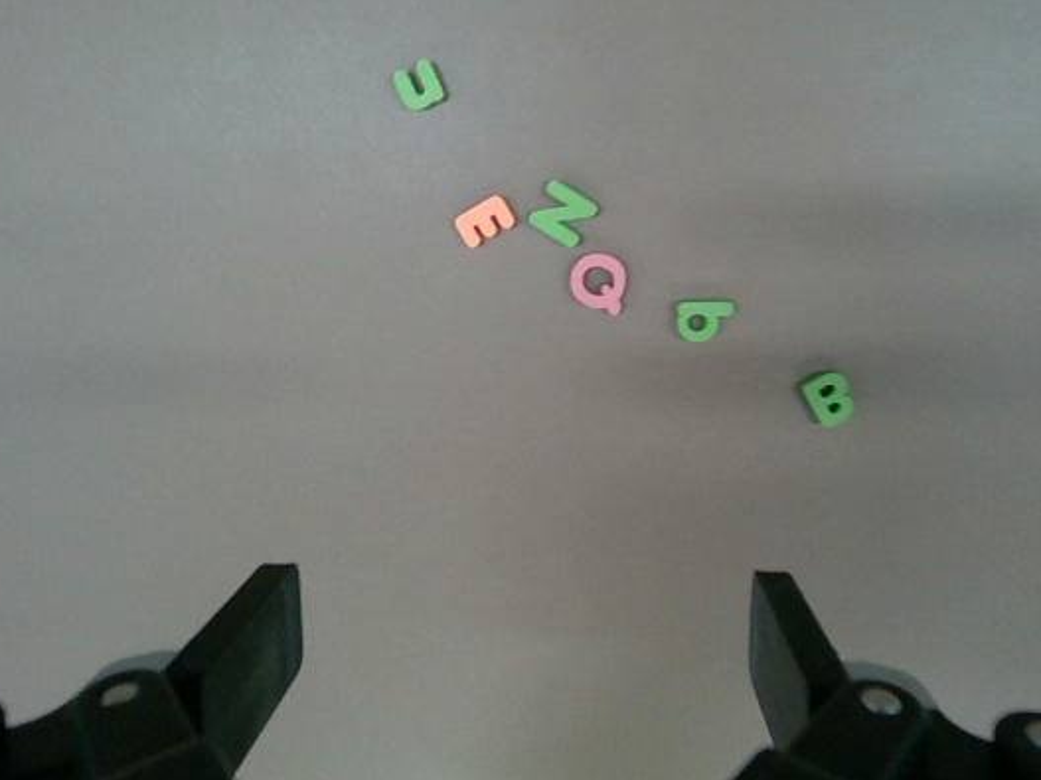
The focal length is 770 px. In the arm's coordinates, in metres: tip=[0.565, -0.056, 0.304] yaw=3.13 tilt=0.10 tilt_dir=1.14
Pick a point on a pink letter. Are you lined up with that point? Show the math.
Pink letter: pixel (605, 299)
Going straight down, the gripper lands at: (579, 328)
Offset right in the image ~ 0.016 m
Offset up in the image ~ 0.019 m
Image right, in the arm's axes = (cos(yaw), sin(yaw)) = (cos(3.13), sin(3.13)) = (-1.000, 0.012)
Image up, in the arm's axes = (-sin(yaw), cos(yaw)) = (-0.012, -1.000)
Move = offset right * image right + offset up * image up = 0.016 * (-1.000, 0.012) + 0.019 * (-0.012, -1.000) = (-0.016, -0.019) m
Goal = tip + move = (0.565, -0.056) + (-0.016, -0.019) = (0.549, -0.075) m
Length of the move = sqrt((-0.016)**2 + (-0.019)**2) = 0.025 m
Lined up (within 0.02 m)? 0.025 >= 0.02, so no
